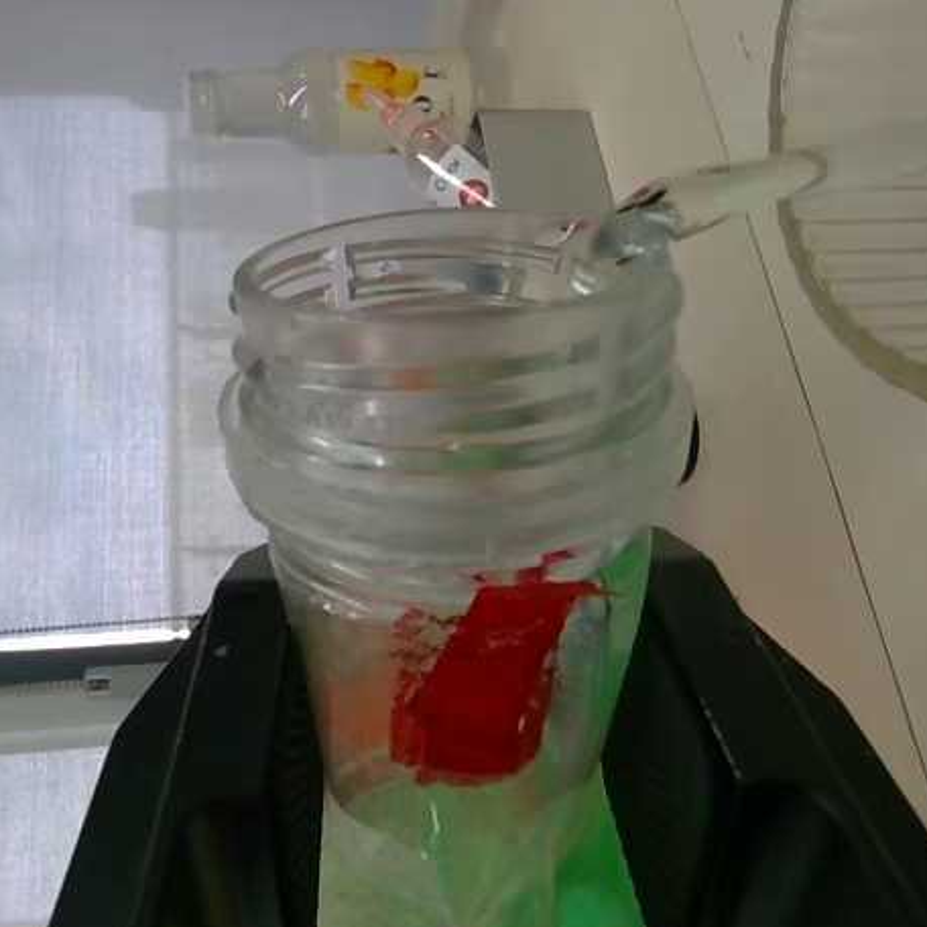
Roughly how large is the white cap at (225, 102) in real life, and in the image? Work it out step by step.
Real span ≈ 5.8 cm
Edges: (188, 102), (281, 102)
Span in the image = 281 − 188 = 93 px
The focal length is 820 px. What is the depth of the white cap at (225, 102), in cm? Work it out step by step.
Depth = focal length × real span ÷ span in the image = 820 × 5.8 ÷ 93 = 51.1 cm
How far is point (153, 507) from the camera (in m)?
0.722
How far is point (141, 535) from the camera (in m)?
0.716
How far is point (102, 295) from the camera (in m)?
0.750
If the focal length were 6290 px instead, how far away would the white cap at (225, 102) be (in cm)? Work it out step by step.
Depth = focal length × real span ÷ span in the image = 6290 × 5.8 ÷ 93 = 392.3 cm
